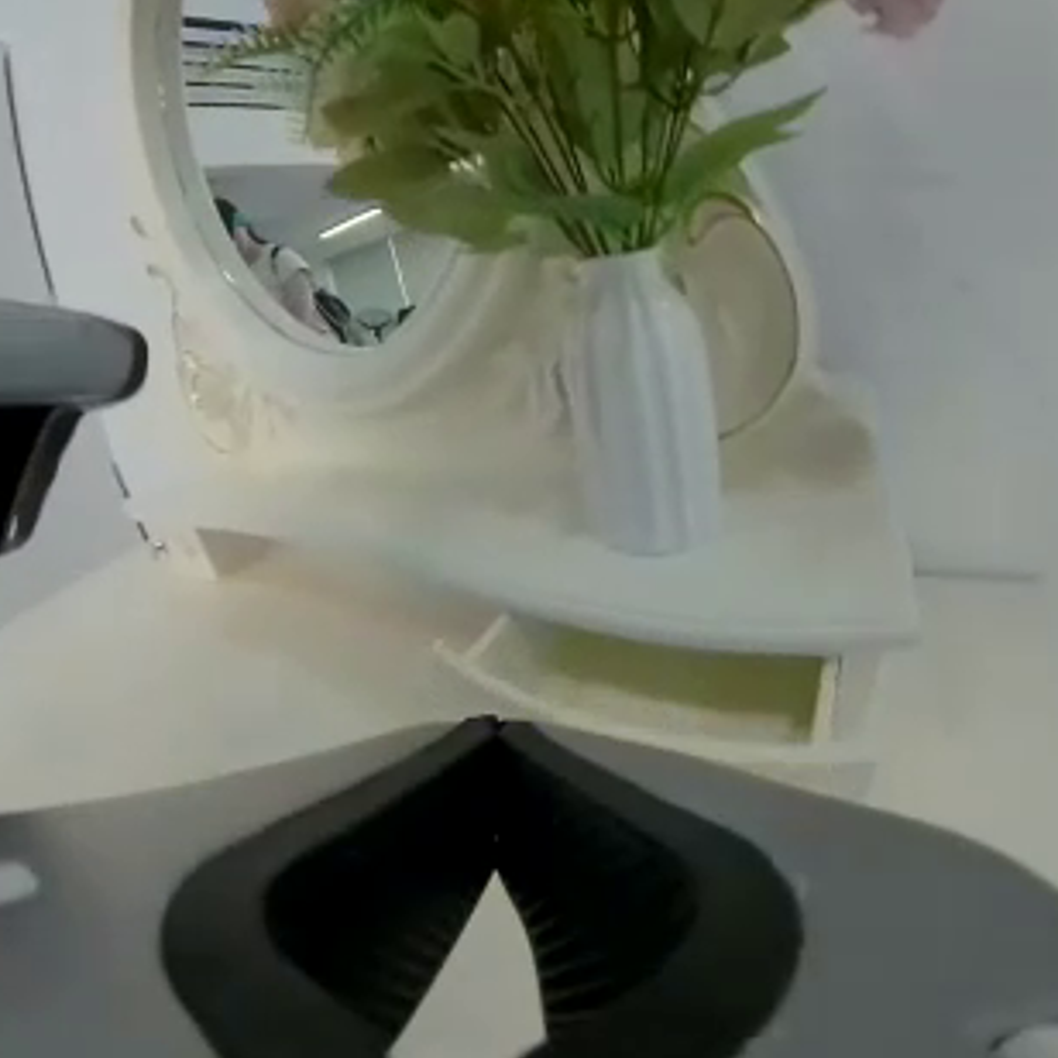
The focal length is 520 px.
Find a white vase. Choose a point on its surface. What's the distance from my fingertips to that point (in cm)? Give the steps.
Where the fingertips would meet: pixel (468, 722), depth ≈ 10.7 cm
White vase: pixel (647, 410), depth ≈ 19.4 cm
Ahead = object depth - fingertip depth = 19.4 - 10.7 = 8.7 cm
Right of the fingertips ≈ 6.3 cm
Down from the fingertips ≈ -7.9 cm
Distance = sqrt(ahead^2 + right^2 + down^2) = sqrt(8.7^2 + 6.3^2 + (-7.9)^2) = 13.3 cm
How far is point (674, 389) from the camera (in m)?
0.19
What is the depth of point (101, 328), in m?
0.12
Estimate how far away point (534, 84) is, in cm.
15.9
